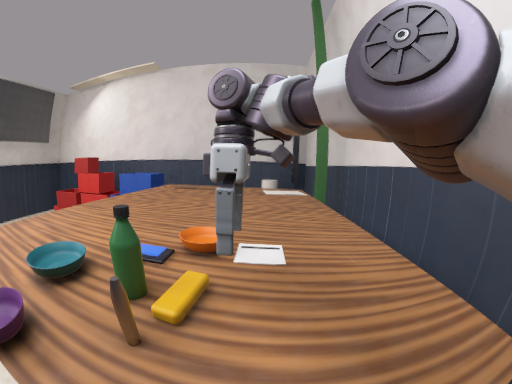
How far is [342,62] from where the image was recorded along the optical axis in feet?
0.39

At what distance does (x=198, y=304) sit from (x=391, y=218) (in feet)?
3.86

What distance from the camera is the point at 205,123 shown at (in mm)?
3733

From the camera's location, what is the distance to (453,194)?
0.58m

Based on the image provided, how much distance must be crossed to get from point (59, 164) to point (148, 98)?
3453mm

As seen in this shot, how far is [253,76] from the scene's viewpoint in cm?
358.9

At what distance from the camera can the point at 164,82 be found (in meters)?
3.64

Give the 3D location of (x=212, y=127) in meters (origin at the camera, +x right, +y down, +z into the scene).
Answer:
(-0.823, -1.220, 3.738)

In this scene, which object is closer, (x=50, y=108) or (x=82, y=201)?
(x=82, y=201)

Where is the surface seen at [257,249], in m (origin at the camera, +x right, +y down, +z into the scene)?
(0.005, 0.176, 0.620)

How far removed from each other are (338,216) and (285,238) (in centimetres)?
51.5

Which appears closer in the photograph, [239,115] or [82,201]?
[239,115]

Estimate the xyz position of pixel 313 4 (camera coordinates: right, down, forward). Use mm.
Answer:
(645, -2102, 1588)

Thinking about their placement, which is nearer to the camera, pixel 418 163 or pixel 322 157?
pixel 418 163

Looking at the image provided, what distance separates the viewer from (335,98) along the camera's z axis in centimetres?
13.0

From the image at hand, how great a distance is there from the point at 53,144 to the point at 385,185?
22.624 ft

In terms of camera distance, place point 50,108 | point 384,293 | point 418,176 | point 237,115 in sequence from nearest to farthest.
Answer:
point 237,115 < point 384,293 < point 418,176 < point 50,108

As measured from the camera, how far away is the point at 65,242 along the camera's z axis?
392mm

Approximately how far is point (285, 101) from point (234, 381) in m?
0.33

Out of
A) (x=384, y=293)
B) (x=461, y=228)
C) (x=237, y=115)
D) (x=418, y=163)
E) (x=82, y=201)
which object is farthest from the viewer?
(x=82, y=201)

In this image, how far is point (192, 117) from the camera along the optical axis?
372.5 centimetres

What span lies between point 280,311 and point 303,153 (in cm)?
363.5

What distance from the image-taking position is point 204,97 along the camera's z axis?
3669mm
